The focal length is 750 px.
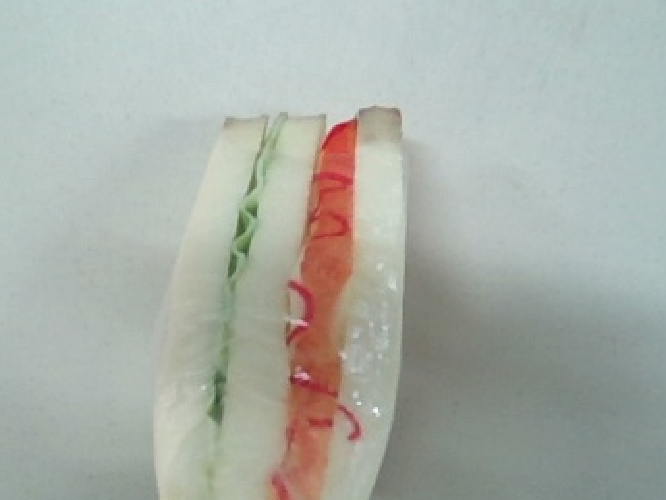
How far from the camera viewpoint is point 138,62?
0.22 meters

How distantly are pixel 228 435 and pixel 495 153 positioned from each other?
0.13 metres

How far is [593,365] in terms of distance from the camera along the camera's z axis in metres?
0.23

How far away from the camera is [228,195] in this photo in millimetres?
162

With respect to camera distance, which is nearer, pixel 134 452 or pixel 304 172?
pixel 304 172

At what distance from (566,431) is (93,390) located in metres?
0.15

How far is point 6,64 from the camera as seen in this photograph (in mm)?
221

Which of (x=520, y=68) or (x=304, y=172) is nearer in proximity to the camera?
(x=304, y=172)

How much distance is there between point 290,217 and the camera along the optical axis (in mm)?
157

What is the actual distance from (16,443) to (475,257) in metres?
0.16

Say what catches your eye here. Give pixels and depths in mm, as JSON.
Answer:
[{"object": "sandwich", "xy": [284, 373], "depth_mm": 133}, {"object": "flat cream-beige rectangular plastic tray", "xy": [661, 236], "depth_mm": 226}]

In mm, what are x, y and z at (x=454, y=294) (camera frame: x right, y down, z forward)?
(37, 14, 230)

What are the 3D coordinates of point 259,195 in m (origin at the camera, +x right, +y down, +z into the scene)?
(-0.016, -0.011, 0.161)

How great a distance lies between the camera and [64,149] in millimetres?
225

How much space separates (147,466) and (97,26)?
5.40 inches

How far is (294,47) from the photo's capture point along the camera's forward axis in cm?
21.9

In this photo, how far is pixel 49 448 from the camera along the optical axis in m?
0.24
